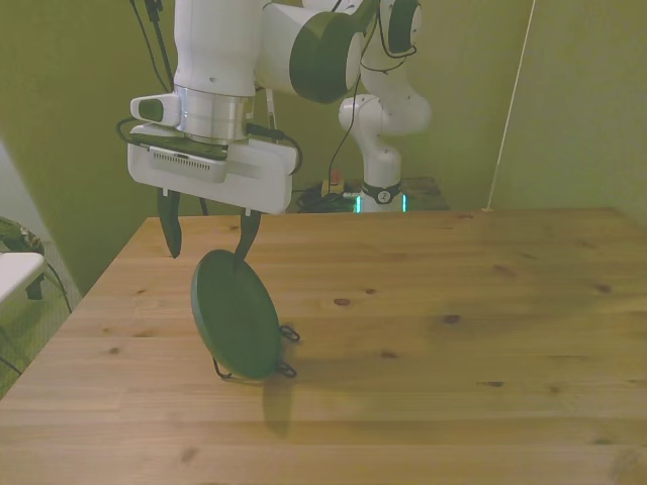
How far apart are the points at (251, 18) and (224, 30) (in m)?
0.031
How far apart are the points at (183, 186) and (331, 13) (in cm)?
25.6
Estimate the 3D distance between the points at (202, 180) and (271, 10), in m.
0.205
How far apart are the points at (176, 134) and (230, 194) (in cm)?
8.8
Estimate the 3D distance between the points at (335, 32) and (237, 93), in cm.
12.2
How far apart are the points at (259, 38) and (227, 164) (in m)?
0.136
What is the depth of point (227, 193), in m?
0.461
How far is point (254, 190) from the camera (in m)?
0.453
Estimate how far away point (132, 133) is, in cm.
44.7
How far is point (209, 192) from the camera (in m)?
0.465
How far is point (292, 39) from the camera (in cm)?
42.3
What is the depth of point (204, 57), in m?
0.383
